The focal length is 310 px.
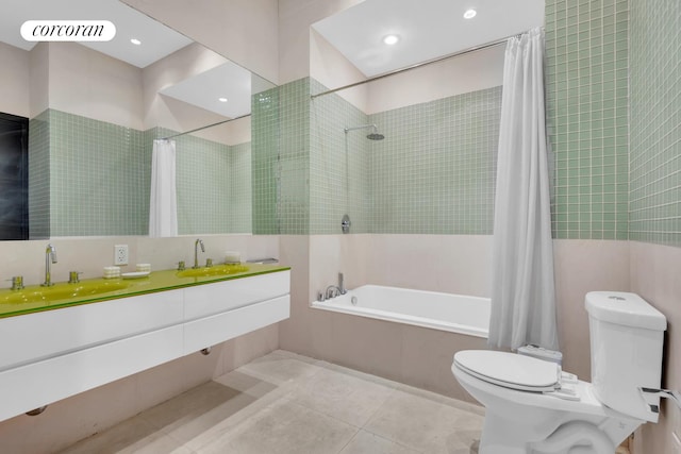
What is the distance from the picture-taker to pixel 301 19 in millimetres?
2592

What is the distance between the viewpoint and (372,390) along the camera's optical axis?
202cm

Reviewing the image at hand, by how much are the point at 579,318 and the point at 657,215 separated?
70 cm

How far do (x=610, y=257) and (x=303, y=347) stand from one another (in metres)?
2.11

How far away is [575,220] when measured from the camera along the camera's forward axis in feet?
5.38

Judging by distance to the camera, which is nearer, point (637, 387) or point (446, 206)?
point (637, 387)

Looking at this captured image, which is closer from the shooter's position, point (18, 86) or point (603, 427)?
point (603, 427)

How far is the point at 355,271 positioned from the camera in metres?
3.14

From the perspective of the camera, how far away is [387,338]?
215cm

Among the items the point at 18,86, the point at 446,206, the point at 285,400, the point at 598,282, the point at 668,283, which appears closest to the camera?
the point at 668,283

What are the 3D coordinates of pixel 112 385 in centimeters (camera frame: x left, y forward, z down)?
(121, 164, 84)

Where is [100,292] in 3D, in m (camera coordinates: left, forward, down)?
(1.09, 1.40, 0.30)

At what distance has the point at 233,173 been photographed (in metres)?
2.36

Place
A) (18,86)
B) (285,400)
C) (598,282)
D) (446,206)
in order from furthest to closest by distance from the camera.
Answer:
(446,206)
(285,400)
(598,282)
(18,86)

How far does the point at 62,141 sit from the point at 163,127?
1.70ft

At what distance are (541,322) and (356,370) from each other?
1.26 meters

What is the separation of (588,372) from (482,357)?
670 millimetres

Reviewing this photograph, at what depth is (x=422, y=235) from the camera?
3.01 metres

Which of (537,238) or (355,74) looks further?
(355,74)

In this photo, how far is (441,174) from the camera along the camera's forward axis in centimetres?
292

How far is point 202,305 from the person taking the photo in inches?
60.4

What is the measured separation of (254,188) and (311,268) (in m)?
0.81

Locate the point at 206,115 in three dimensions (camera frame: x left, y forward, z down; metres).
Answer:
(0.93, 2.15, -0.78)
